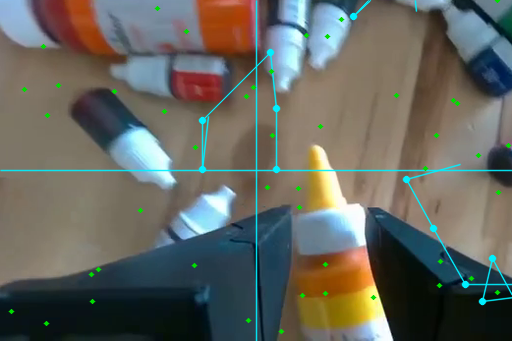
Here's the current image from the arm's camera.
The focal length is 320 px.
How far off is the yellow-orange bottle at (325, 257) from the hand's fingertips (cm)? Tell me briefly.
The Euclidean distance from the gripper fingertips to the yellow-orange bottle at (325, 257) is 1.5 centimetres.
